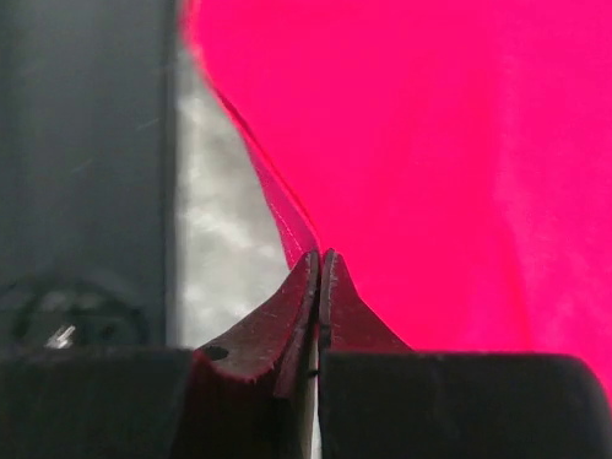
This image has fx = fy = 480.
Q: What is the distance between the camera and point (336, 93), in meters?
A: 0.221 meters
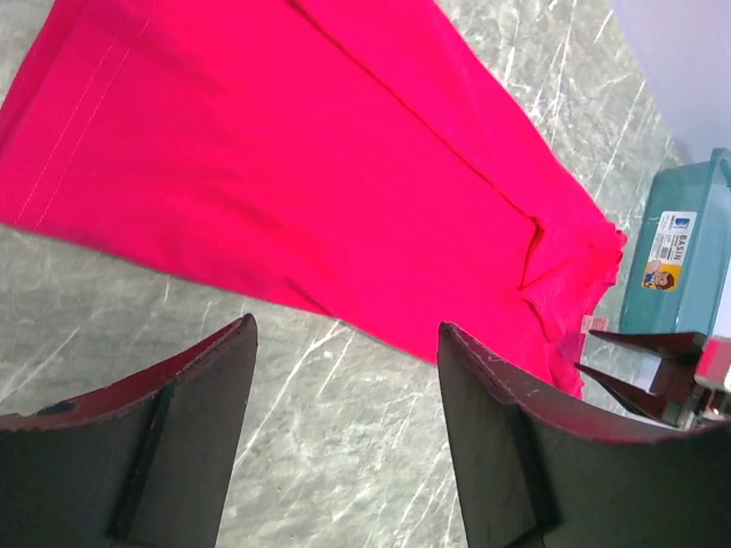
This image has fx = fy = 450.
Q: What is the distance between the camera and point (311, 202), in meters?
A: 0.290 meters
